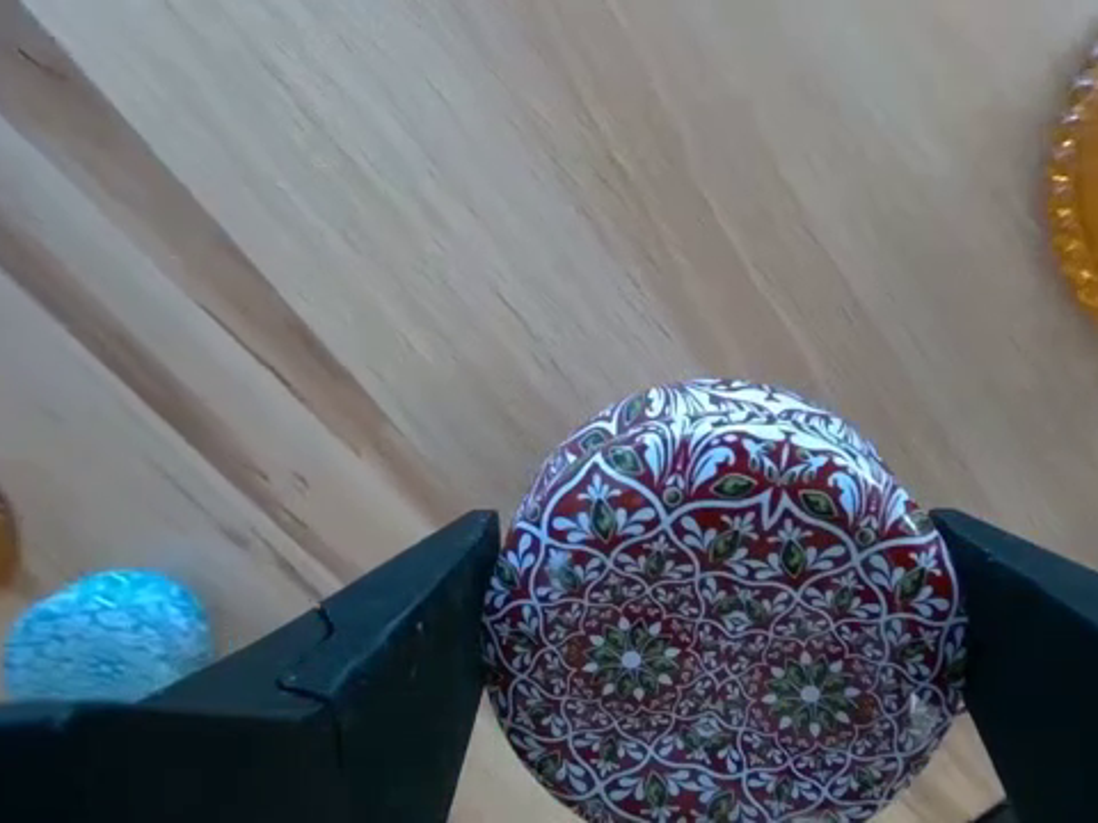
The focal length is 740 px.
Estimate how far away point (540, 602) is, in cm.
8.2
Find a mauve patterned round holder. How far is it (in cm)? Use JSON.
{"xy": [723, 620], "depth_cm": 8.2}
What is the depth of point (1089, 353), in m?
0.127
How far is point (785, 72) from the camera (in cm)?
12.1
